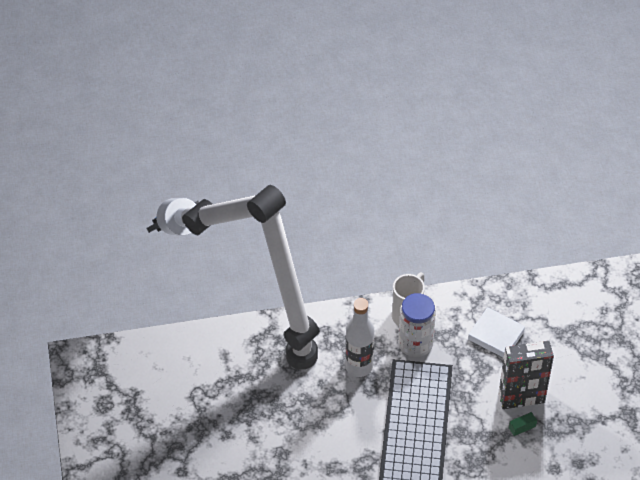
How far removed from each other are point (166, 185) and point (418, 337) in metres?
1.538

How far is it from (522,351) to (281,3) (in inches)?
87.42

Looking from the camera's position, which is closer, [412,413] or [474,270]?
[412,413]

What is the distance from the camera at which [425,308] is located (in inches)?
146.70

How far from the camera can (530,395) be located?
3716mm

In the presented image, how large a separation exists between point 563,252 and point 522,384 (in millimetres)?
1333

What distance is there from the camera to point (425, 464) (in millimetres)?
3645

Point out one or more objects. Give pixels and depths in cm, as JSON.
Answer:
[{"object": "box", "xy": [496, 332], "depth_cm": 383.6}, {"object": "jar", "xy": [417, 325], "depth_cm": 372.2}]

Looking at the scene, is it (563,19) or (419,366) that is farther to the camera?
(563,19)

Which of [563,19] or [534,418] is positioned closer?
[534,418]

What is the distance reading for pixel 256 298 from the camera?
15.949ft

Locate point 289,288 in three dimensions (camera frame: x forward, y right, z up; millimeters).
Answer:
(3630, -63, -100)

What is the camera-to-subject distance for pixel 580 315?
12.758 ft

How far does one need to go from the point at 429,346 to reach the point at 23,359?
1396 mm

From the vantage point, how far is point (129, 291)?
4.876 meters

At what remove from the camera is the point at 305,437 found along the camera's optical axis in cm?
370.3

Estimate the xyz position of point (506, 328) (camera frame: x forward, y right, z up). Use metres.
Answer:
(3.842, 0.405, -0.192)

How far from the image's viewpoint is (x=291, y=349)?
12.447 feet
